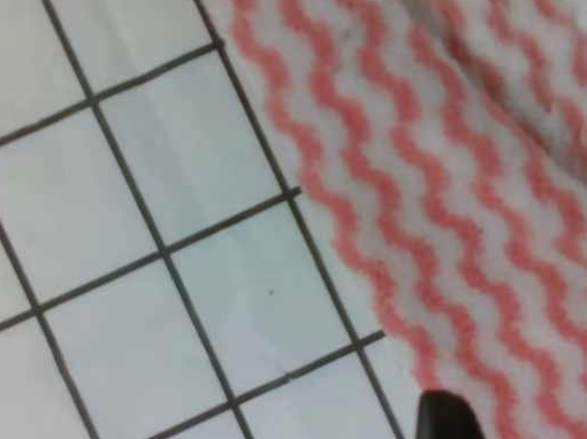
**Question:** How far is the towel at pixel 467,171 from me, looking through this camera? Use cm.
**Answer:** 20.1 centimeters.

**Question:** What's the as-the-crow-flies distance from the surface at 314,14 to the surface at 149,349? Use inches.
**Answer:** 4.2 inches.

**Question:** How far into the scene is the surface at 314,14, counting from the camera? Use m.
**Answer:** 0.203 meters.

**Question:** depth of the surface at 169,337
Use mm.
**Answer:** 201 millimeters.

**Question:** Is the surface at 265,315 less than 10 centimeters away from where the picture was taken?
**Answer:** No.

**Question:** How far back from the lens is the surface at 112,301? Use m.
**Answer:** 0.200 meters.

